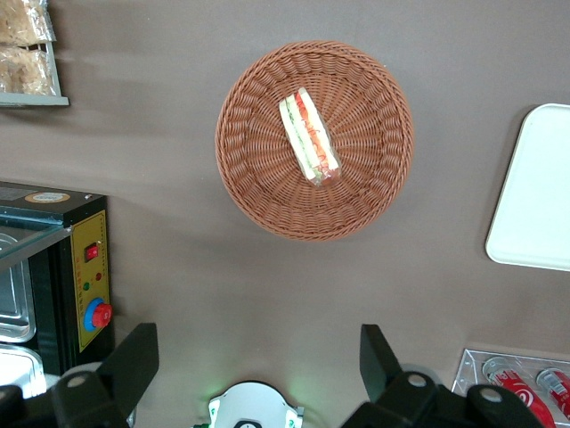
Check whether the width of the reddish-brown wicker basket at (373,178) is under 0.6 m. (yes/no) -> Yes
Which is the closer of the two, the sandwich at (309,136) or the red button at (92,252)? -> The sandwich, I think.
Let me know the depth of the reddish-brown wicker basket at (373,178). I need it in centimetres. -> 55.6 cm or so.
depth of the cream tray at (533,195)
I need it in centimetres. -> It's about 56.7 cm away.
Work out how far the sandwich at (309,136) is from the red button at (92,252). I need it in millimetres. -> They're about 419 mm apart.
